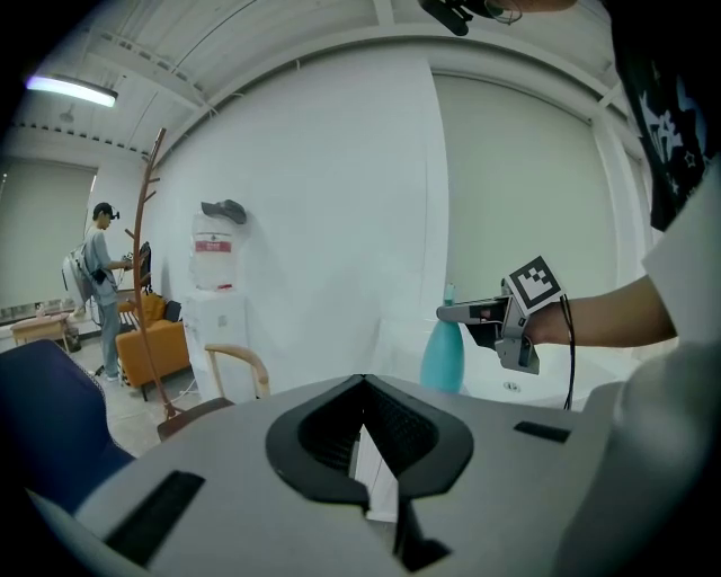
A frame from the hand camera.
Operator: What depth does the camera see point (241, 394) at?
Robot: 78.7 cm
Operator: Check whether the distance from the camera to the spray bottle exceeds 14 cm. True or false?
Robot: true
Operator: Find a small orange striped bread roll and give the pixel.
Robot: small orange striped bread roll not found
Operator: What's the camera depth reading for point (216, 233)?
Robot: 74.0 cm
